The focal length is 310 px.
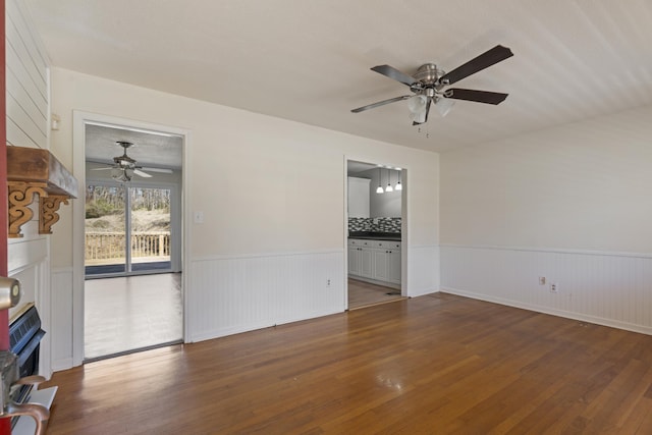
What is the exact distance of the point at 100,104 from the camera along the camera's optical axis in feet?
8.90

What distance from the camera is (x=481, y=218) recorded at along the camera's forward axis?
15.9 ft

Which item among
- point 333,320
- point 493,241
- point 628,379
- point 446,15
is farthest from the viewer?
point 493,241

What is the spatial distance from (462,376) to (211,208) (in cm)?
273

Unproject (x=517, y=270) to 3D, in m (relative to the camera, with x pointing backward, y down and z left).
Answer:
(-4.42, 0.75, -2.69)

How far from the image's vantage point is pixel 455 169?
5188 mm

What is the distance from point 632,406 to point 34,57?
448 cm

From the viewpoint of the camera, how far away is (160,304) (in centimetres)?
457

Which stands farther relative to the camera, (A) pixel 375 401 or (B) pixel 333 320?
(B) pixel 333 320

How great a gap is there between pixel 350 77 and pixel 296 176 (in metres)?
1.48

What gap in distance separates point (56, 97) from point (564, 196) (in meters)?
5.43

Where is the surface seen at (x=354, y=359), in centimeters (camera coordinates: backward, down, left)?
(-275, 124, -25)

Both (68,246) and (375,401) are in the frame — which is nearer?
(375,401)

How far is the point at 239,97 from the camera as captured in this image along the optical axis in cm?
308

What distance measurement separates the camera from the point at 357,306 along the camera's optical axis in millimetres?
4469

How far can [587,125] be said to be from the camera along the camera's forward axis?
3762 millimetres

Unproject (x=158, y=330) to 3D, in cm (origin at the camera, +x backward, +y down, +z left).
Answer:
(-345, 124, 184)

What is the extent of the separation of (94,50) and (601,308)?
5.54 metres

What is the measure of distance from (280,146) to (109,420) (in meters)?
2.86

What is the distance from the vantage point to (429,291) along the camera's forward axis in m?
5.25

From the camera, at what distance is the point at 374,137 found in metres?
4.43

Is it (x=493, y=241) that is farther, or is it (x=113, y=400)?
(x=493, y=241)

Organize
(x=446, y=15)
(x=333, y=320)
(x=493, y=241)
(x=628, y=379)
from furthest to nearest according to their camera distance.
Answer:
(x=493, y=241) → (x=333, y=320) → (x=628, y=379) → (x=446, y=15)
